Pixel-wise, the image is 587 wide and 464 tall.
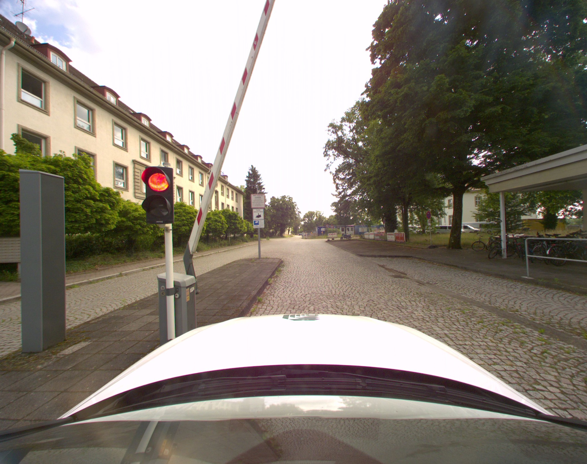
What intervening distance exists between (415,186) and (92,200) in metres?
18.5

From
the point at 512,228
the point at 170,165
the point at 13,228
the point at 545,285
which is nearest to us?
the point at 170,165

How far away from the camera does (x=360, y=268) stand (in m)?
9.99

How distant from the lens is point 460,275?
758 centimetres

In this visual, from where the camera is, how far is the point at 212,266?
1103 cm

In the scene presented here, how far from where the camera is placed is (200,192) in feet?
110

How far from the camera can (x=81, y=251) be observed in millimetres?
14108

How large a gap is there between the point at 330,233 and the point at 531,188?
136ft

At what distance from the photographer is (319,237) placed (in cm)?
5393

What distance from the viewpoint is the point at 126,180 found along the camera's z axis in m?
19.5

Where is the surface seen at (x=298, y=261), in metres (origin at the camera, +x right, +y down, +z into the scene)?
(0.02, 1.67, 12.00)

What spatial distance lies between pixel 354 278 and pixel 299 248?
14.7 metres

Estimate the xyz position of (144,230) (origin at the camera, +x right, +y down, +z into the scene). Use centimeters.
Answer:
(-945, -1, 1356)

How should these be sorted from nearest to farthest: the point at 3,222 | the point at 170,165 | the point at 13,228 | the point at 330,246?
the point at 170,165
the point at 3,222
the point at 13,228
the point at 330,246

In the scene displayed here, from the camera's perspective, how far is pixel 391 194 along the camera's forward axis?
2336 cm

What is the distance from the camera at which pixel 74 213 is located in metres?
9.23

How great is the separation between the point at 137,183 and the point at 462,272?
25.1m

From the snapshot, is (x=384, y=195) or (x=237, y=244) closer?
(x=384, y=195)

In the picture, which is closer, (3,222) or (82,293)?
(82,293)

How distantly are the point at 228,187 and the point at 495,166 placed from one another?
1669 inches

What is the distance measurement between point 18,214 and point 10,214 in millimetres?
157

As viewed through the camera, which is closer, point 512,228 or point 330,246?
point 330,246

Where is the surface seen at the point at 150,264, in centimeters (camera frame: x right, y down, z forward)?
(-884, 198, 1315)
